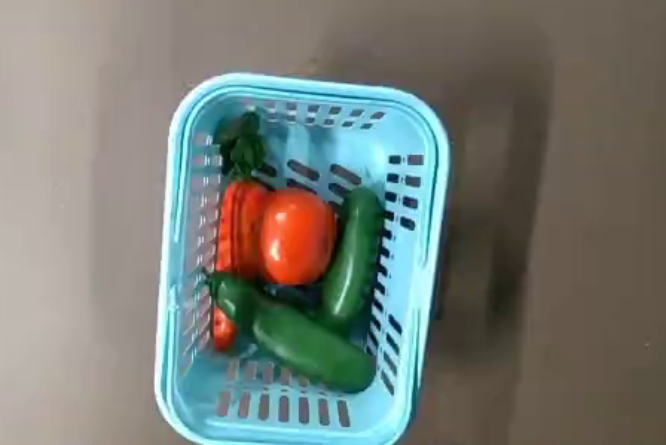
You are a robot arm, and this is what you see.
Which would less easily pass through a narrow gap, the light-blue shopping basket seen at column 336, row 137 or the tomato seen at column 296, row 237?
the light-blue shopping basket
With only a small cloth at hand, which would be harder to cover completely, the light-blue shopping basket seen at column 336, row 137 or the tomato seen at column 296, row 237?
the light-blue shopping basket
